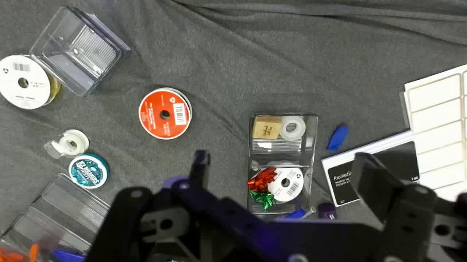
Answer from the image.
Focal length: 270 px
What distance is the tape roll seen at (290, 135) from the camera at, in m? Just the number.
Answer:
0.556
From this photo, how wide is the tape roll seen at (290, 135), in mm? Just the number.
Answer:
52
